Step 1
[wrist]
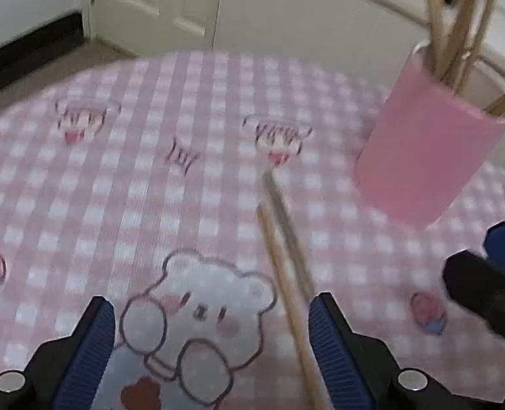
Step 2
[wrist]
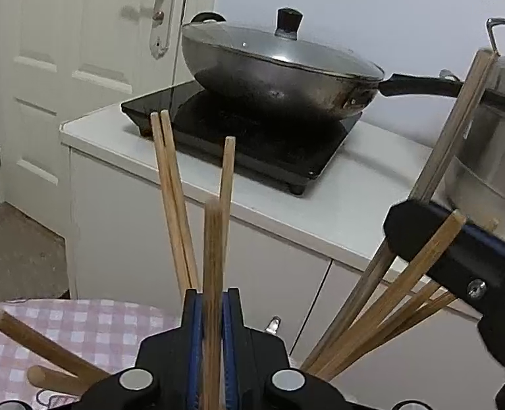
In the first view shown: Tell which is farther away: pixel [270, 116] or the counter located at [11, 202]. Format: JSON {"estimate": "pixel [270, 116]"}
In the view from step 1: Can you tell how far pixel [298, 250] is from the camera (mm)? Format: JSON {"estimate_mm": 250}
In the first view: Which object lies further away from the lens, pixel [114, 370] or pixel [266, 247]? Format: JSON {"estimate": "pixel [266, 247]"}
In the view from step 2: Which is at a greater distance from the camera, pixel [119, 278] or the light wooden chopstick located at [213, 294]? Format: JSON {"estimate": "pixel [119, 278]"}
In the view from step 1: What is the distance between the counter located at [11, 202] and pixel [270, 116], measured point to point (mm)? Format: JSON {"estimate_mm": 206}
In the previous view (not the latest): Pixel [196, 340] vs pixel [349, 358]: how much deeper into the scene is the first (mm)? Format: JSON {"estimate_mm": 116}
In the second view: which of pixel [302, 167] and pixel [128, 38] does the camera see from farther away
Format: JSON {"estimate": "pixel [128, 38]"}
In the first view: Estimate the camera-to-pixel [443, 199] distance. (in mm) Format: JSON {"estimate_mm": 260}
